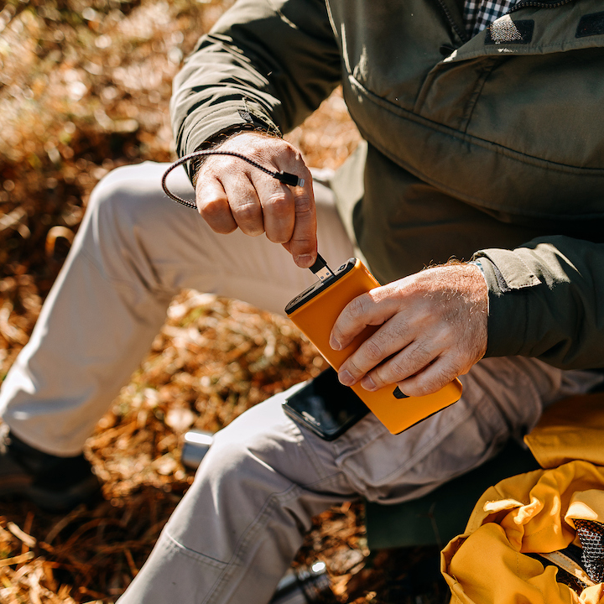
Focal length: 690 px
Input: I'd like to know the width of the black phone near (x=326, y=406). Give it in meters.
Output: 0.069 meters
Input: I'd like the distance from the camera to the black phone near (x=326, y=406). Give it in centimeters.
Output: 69.2 centimeters
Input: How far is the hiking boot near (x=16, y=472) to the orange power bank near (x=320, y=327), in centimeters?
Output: 53.9 centimeters
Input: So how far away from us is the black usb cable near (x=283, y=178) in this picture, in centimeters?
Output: 58.8 centimeters
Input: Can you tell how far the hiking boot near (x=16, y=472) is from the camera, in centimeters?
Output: 88.3 centimeters
